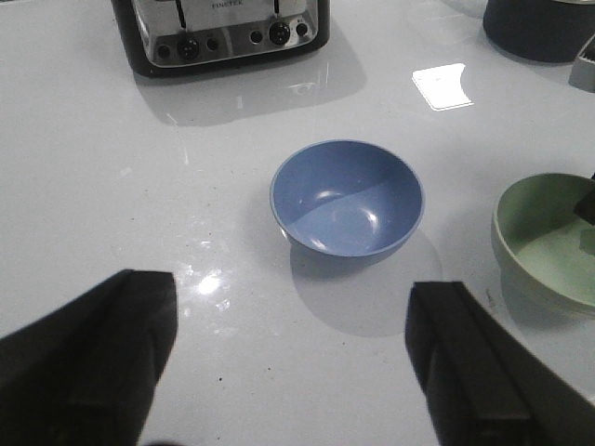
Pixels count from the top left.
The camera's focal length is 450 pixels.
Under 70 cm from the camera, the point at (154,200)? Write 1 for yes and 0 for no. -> 1
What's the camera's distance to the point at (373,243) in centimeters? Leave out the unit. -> 42.4
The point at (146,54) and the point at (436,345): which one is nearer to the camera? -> point at (436,345)
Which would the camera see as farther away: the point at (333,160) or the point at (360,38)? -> point at (360,38)
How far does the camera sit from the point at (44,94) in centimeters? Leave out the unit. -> 58.4
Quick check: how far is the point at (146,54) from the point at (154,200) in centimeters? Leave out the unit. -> 20.1
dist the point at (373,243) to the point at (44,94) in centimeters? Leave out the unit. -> 45.9
